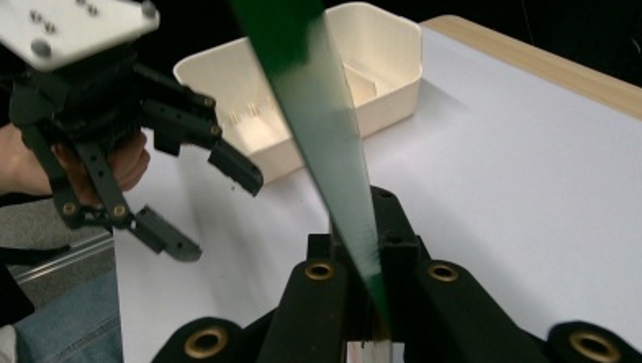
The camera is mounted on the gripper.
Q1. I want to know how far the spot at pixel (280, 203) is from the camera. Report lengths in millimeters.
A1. Roughly 336 millimeters.

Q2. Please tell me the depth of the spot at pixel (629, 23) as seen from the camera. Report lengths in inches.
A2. It's 44.1 inches away.

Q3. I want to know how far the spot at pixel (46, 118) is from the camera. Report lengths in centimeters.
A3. Looks like 19.2 centimeters.

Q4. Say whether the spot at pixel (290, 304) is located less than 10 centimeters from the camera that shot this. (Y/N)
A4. Y

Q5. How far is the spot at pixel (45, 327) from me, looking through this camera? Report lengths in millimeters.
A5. Maybe 387 millimeters.

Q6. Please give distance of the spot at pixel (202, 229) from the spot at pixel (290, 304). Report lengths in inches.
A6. Around 11.3 inches.

